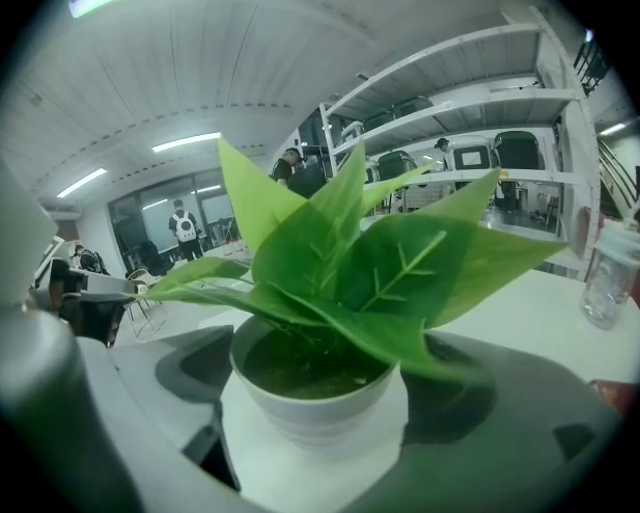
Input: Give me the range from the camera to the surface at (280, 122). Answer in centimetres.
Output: 251.4
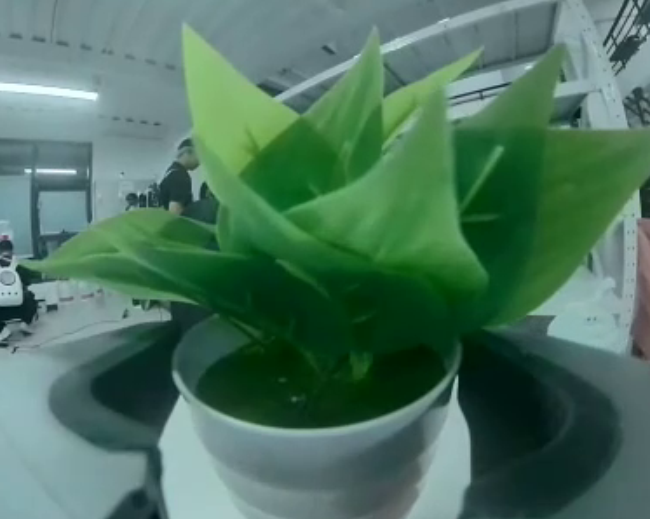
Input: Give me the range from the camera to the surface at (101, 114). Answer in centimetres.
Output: 275.3
